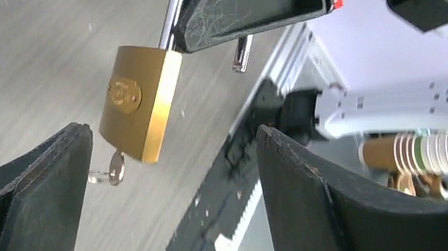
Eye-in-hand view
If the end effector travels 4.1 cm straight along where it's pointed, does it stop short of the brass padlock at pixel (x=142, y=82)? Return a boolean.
false

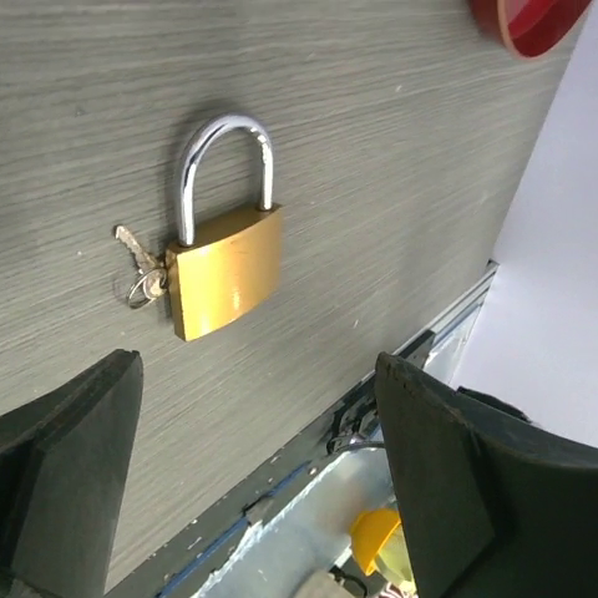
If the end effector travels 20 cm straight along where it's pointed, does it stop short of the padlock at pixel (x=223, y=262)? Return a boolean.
false

